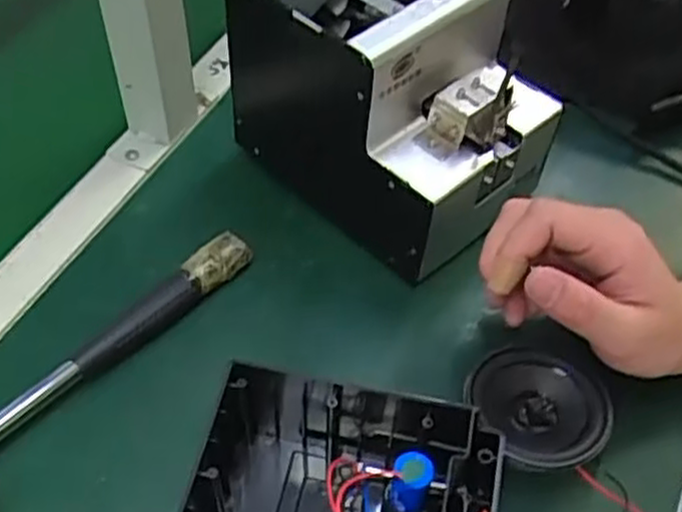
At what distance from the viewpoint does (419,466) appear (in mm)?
357

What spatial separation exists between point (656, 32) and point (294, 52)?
256mm

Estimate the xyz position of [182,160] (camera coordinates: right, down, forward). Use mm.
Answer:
(-115, -69, 562)

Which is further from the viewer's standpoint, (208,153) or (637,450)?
(208,153)

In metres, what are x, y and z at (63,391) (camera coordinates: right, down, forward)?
(-0.163, 0.079, 0.440)

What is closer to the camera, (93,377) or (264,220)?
(93,377)

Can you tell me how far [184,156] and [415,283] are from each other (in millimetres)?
193

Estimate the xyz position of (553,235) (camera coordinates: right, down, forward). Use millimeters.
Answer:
(106, -9, 404)

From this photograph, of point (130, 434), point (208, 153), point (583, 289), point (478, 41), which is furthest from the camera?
point (208, 153)

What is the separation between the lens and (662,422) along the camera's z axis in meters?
0.44

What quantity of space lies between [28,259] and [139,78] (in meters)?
0.16

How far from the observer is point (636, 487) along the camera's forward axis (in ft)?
1.41

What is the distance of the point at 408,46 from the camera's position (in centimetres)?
43.7

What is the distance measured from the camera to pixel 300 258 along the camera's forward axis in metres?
0.52

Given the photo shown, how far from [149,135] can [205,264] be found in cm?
15.3

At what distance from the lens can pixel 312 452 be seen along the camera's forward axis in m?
0.43

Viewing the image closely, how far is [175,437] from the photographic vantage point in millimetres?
436

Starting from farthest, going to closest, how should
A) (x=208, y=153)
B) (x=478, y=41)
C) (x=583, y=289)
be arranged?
(x=208, y=153) > (x=478, y=41) > (x=583, y=289)

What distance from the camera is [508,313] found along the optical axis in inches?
17.89

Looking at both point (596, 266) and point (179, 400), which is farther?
point (179, 400)

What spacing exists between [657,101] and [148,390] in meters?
0.41

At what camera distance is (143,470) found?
424 millimetres
